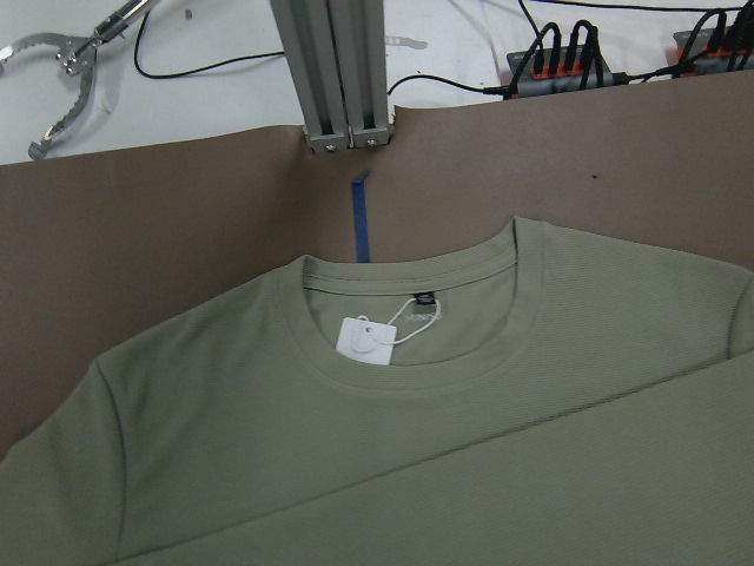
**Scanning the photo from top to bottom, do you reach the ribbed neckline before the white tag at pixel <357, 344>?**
yes

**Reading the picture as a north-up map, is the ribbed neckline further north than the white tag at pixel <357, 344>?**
yes

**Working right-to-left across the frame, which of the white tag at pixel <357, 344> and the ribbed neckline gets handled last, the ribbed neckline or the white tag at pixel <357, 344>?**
the white tag

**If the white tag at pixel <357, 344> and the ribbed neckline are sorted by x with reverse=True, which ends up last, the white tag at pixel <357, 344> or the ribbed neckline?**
the white tag

